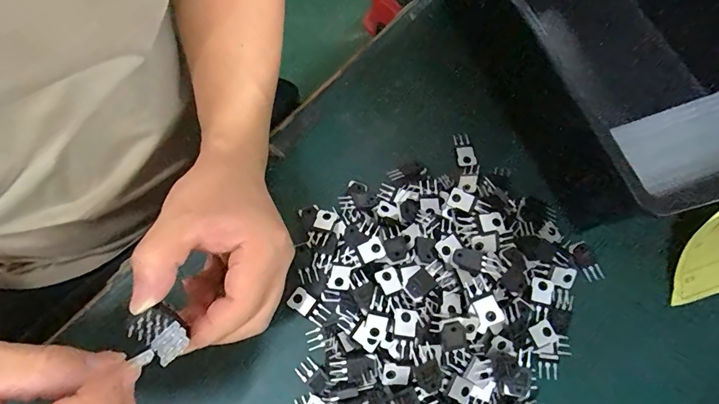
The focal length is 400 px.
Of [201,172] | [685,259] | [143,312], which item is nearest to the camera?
[143,312]

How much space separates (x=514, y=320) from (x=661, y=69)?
0.303 metres

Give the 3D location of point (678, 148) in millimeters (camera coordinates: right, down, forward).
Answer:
(257, -43, 318)

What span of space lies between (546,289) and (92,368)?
27.9 cm

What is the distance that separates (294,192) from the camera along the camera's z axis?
1.057 ft

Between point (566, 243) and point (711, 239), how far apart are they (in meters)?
0.095

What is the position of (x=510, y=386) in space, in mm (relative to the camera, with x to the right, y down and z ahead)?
(99, 121, 259)

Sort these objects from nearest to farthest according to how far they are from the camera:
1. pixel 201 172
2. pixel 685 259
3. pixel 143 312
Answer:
pixel 143 312 → pixel 201 172 → pixel 685 259

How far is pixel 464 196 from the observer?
0.295 m

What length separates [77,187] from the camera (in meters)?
0.302

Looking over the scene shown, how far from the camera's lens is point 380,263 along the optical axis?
28.1 cm

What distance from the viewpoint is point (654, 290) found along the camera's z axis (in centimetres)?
30.5

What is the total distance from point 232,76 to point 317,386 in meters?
0.228

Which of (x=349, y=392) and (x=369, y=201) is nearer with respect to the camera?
(x=349, y=392)

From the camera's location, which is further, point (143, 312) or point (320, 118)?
point (320, 118)

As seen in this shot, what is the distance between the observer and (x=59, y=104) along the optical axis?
25.7 cm

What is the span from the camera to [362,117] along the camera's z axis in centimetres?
35.8

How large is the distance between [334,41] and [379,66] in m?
1.243

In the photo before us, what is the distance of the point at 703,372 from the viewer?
0.961ft

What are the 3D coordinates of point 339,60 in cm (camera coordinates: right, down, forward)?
(-7.3, -52.1, 145.5)

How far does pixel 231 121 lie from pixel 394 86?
164mm

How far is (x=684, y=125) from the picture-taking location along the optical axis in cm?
32.5

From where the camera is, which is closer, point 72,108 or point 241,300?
point 241,300
